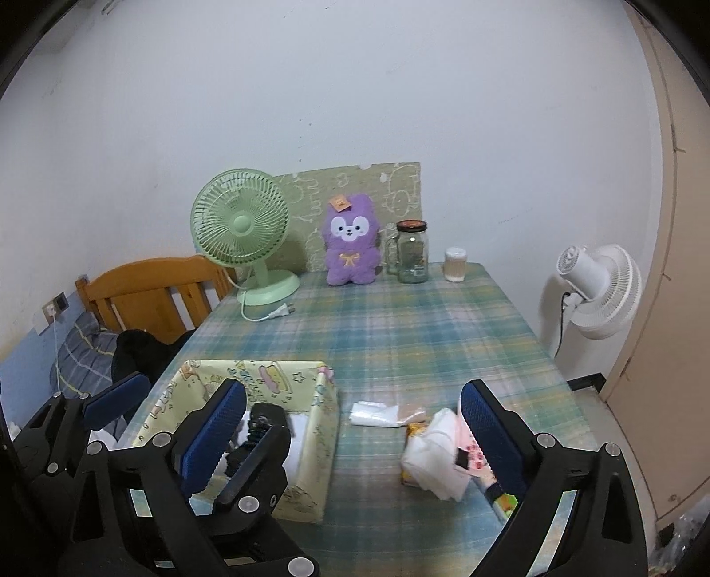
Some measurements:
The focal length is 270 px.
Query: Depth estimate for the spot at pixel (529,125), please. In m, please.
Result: Around 0.506m.
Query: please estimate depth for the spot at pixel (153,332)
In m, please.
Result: Around 0.888m.
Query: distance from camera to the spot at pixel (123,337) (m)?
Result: Around 0.670m.
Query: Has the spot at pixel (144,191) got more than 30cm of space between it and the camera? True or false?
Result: True.
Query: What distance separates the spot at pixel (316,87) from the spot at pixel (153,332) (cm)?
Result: Around 103.4cm.
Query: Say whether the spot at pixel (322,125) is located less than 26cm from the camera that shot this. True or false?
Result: False.
